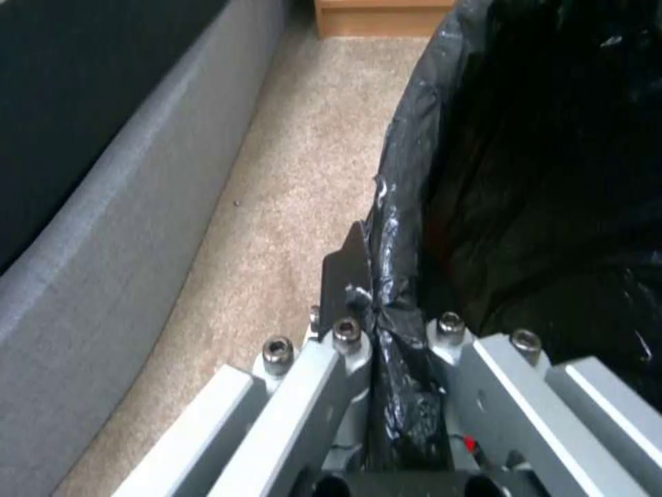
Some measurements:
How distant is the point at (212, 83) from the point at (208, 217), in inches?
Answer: I'd say 6.3 inches.
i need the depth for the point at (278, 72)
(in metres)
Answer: Looks like 0.757 metres.
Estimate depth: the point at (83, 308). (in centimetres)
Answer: About 34.7 centimetres from the camera.
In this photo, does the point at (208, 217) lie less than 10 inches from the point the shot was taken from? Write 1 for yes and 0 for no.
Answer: 0
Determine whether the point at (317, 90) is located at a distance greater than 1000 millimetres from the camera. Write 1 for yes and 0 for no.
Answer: 0
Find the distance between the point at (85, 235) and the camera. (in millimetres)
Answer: It's about 339 millimetres away.
